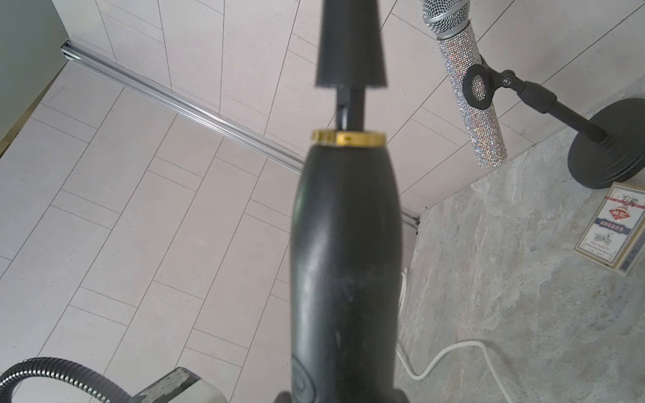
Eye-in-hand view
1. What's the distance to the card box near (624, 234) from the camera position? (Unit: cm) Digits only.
36.0
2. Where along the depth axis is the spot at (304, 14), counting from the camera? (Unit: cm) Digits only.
55.8
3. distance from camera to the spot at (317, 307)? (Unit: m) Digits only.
0.062
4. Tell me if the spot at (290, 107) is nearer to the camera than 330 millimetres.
No
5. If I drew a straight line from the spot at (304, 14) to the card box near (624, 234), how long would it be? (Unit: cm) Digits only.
51.4
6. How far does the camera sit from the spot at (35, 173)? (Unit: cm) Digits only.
78.0
